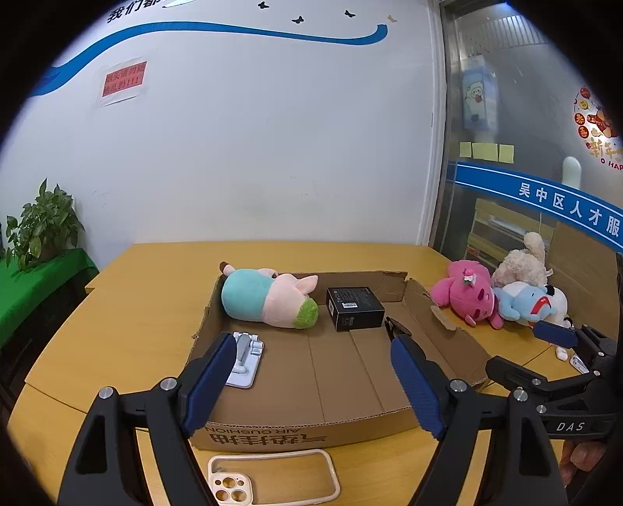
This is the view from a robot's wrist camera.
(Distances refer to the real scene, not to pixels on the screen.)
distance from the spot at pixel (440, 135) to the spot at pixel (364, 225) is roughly 22.7 inches
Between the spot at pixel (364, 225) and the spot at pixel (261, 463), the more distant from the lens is the spot at pixel (364, 225).
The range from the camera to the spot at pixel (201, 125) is 27.8 inches.
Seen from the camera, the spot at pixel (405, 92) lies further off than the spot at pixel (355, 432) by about 21.6 inches.
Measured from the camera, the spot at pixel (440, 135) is 34.1 inches away.
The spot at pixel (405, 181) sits 37.4 inches from the camera.
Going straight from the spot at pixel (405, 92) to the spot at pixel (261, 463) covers 48.4 inches.
